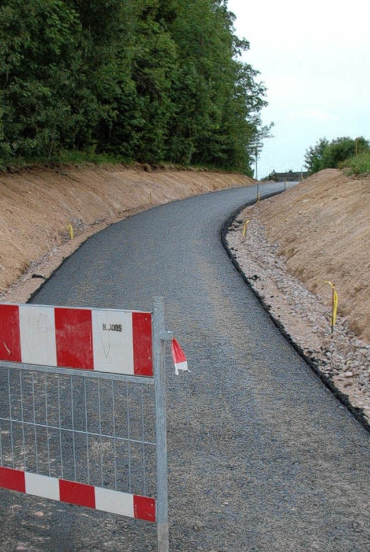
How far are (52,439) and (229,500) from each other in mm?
1947

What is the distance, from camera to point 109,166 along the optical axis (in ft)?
103

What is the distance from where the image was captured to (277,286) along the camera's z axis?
495 inches

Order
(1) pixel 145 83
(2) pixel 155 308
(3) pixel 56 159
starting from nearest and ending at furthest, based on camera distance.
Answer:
(2) pixel 155 308
(3) pixel 56 159
(1) pixel 145 83

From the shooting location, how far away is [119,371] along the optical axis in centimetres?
373

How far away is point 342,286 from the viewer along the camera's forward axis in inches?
434

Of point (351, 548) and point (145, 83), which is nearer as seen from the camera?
point (351, 548)

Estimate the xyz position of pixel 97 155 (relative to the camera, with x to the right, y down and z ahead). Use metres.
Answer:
(-4.89, -6.76, 31.00)

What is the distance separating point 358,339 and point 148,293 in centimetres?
456

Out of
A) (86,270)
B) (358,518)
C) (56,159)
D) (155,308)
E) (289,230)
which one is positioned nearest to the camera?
(155,308)

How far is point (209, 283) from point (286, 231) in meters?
6.37

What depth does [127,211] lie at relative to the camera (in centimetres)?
2664

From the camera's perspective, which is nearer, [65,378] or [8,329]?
[8,329]

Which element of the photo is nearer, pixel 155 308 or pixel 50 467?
pixel 155 308

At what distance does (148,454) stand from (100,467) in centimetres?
52

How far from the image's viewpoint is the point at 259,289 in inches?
476

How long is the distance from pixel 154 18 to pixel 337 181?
84.3 feet

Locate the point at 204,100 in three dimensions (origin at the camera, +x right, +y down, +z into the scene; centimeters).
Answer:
(146, -1321, 4159)

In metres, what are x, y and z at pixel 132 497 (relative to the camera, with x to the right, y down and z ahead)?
(-0.35, 1.49, 3.69)

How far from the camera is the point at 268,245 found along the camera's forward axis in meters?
17.7

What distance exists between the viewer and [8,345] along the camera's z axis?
407cm

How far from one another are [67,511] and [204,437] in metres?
1.69

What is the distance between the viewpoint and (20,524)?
13.4 feet
